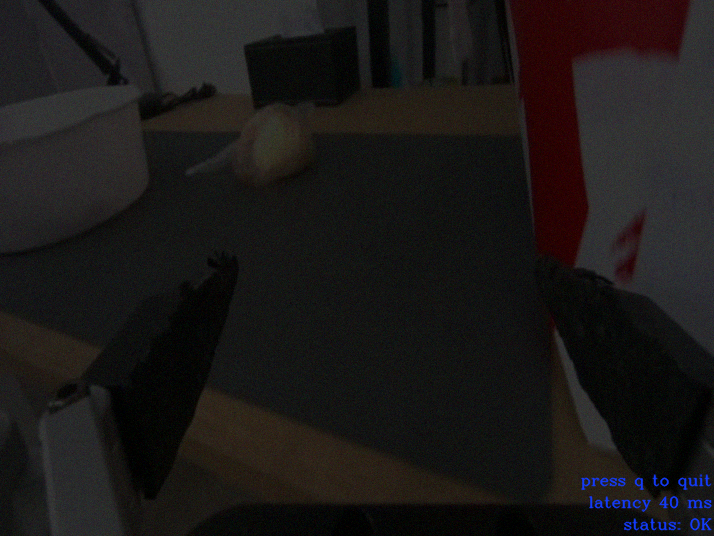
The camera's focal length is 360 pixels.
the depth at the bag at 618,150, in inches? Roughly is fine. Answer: 6
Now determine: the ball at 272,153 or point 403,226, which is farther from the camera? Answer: ball at 272,153
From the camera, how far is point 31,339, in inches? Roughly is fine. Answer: 11
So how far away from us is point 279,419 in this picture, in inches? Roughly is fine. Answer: 8
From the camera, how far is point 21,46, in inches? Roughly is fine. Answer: 43
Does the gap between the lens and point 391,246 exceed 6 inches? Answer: Yes.
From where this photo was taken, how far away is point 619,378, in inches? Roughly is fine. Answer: 3
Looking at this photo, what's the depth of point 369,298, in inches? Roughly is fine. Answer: 11
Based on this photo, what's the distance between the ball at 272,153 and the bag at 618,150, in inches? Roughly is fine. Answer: 14
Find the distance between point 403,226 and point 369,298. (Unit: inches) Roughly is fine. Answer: 4
